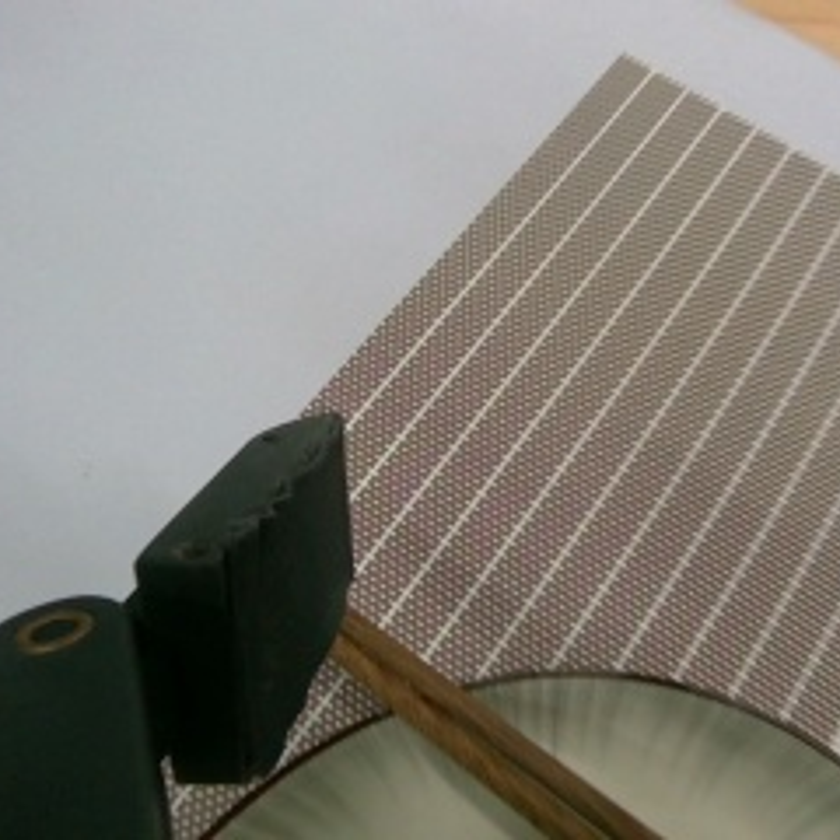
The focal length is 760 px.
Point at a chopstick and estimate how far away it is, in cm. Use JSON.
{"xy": [554, 796], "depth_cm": 13.5}
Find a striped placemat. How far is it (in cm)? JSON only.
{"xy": [610, 393], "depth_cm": 20.3}
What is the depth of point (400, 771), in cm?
14.7
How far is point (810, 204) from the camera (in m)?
0.230
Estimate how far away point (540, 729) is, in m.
0.152
